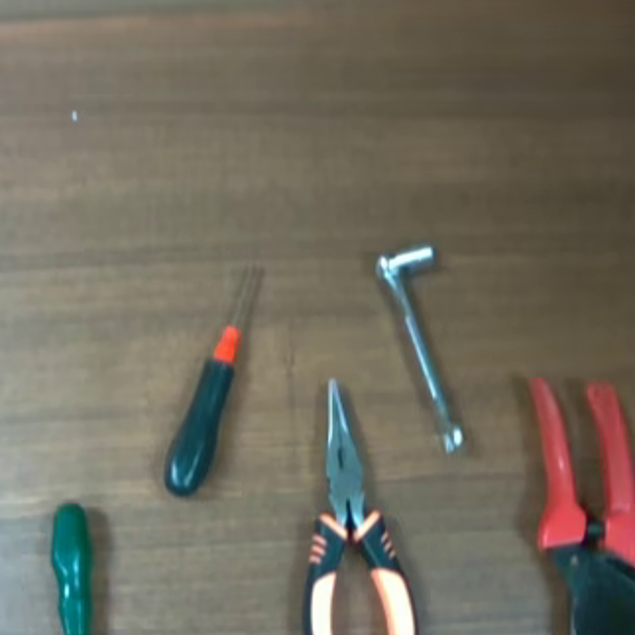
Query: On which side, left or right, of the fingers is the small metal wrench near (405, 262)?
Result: Right.
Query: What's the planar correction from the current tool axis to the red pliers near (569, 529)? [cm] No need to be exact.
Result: Right by 15 centimetres and down by 14 centimetres.
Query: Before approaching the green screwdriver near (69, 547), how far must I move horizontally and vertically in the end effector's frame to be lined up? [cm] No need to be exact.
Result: Left by 10 centimetres and down by 14 centimetres.
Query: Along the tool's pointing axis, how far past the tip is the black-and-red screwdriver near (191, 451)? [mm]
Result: 206 millimetres.
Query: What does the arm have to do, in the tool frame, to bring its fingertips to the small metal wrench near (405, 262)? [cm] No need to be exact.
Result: Right by 8 centimetres, down by 4 centimetres and forward by 31 centimetres.
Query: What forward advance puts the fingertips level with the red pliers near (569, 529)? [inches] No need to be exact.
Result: 7 inches.
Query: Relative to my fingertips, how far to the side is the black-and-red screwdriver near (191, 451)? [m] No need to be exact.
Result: Left by 0.04 metres.
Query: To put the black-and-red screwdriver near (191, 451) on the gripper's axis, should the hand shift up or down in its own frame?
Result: Down.
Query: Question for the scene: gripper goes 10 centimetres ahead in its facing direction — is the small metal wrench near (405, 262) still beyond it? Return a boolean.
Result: True
